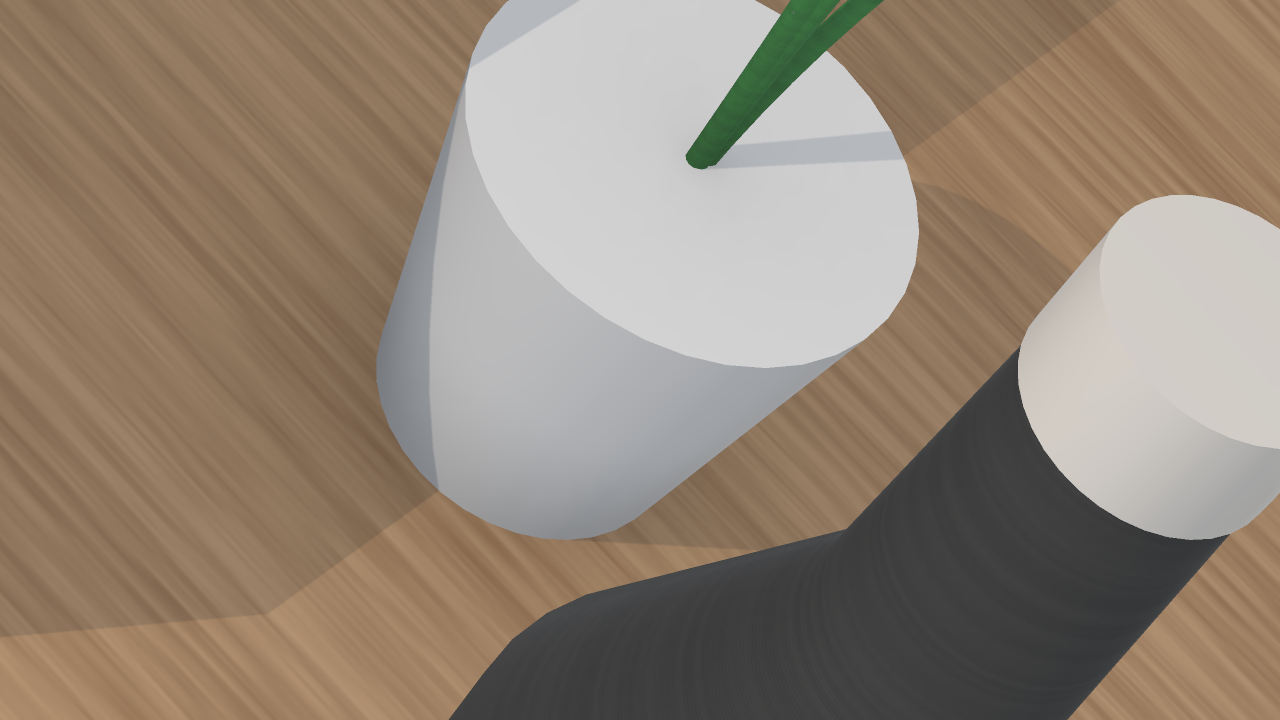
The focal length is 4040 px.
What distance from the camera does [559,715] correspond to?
460 millimetres

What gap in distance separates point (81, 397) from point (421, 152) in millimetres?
98

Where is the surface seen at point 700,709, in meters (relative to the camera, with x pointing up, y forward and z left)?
(-0.038, 0.444, -0.007)

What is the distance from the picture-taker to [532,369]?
27.15 inches

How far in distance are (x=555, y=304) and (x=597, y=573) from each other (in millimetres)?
81

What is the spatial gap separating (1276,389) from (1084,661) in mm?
42

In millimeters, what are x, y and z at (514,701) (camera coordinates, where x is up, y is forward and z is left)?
(-40, 469, 15)

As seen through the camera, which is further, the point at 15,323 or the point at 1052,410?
the point at 15,323

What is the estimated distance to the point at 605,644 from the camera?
0.46 m

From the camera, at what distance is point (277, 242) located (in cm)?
75.1

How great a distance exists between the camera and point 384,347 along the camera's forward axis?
0.74 m

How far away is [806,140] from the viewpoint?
2.331 feet

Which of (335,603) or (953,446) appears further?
(335,603)

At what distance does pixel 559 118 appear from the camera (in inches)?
27.13

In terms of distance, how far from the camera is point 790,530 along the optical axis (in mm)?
762

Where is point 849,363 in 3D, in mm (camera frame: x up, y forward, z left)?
(-1, 793, -41)

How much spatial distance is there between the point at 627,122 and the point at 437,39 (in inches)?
4.35

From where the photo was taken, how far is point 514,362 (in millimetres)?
691

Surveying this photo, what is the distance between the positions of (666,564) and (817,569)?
0.31m

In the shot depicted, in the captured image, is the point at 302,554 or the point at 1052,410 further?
the point at 302,554

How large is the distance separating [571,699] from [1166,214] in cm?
10.0
